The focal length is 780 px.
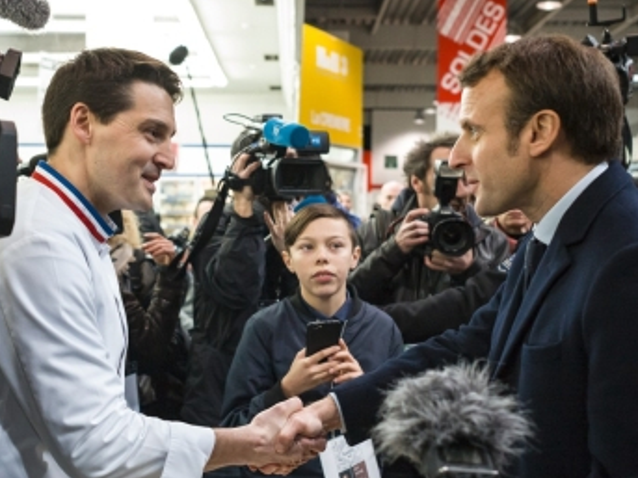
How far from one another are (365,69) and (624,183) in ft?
52.8

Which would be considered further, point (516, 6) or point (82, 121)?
point (516, 6)

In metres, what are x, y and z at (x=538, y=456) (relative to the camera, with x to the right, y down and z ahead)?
(0.36, 0.36, 1.27)

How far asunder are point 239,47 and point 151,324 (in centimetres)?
651

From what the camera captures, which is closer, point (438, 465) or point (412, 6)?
point (438, 465)

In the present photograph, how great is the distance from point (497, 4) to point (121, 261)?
726 cm

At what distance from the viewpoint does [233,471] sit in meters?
2.85

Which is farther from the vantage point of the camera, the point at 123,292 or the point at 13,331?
the point at 123,292

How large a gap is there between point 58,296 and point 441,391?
0.74m

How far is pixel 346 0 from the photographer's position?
40.2 feet

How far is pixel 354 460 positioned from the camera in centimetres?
185

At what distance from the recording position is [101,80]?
1711 millimetres

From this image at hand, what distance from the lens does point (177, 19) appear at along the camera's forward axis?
8.01 m

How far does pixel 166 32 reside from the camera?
8513mm

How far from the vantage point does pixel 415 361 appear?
1844 millimetres

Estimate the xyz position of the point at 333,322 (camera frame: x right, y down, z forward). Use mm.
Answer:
(39, 225, 2071)

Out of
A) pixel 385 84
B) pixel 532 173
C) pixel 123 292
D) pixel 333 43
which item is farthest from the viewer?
pixel 385 84

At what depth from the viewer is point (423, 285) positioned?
3.24m

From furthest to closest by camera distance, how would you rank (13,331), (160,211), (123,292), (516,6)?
(516,6) > (160,211) > (123,292) > (13,331)

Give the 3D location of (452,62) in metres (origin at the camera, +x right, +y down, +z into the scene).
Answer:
(1.45, -1.92, 8.56)

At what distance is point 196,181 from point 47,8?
840cm

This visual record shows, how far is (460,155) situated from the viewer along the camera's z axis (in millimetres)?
2113

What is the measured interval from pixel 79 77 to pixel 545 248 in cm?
107
